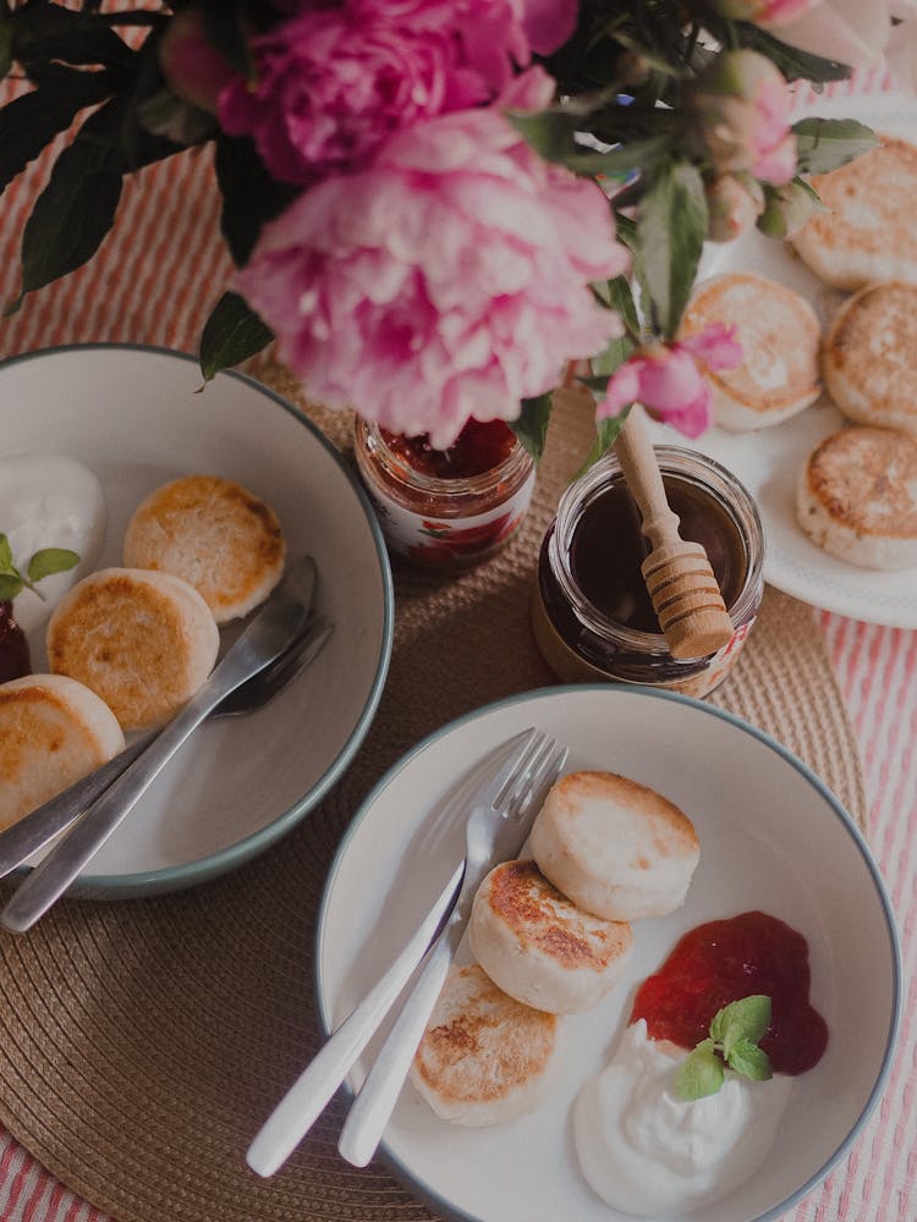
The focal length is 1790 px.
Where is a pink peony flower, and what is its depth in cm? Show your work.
Pixel: (439, 278)
Endpoints: (278, 332), (611, 219)
Size in the image = √((611 - 278)² + (332 - 219)²) = 352 px
Real size ≈ 9.4 cm
Depth = focal length × real size / size in the image = 1790 × 9.4 / 352 = 47.8 cm
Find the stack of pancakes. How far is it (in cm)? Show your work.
Pixel: (550, 942)
Endpoints: (440, 1116), (648, 788)
Size in the image = √((648 - 440)² + (1116 - 788)²) = 388 px
Real size ≈ 15.2 cm
Depth = focal length × real size / size in the image = 1790 × 15.2 / 388 = 70.1 cm
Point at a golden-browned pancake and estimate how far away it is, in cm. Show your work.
Pixel: (135, 642)
Endpoints: (55, 609), (208, 673)
Size in the image = √((208 - 55)² + (673 - 609)²) = 166 px
Real size ≈ 6.7 cm
Depth = focal length × real size / size in the image = 1790 × 6.7 / 166 = 72.2 cm
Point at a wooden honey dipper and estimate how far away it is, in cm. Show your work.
Pixel: (671, 555)
Endpoints: (627, 418), (706, 655)
Size in the image = √((706 - 627)² + (655 - 418)²) = 250 px
Real size ≈ 9.2 cm
Depth = focal length × real size / size in the image = 1790 × 9.2 / 250 = 65.9 cm
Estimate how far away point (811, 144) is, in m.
0.55
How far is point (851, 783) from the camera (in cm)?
78.1
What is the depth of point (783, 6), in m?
0.47
